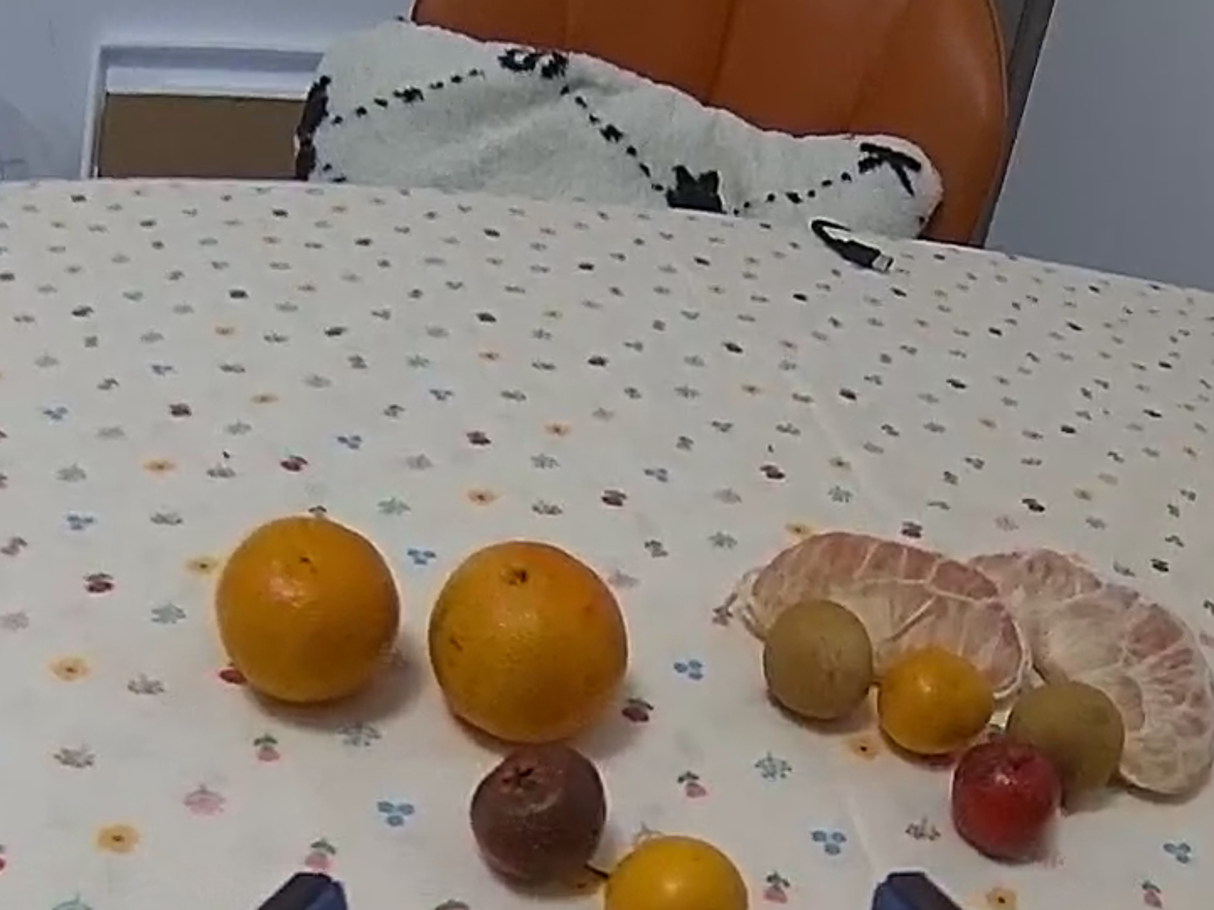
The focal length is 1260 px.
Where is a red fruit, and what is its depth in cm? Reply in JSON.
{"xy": [1007, 786], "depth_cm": 25.0}
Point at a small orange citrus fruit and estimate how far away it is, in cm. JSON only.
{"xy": [931, 695], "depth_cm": 27.1}
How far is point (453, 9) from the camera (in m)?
0.884
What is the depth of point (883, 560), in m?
0.304
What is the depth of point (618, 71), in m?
0.863
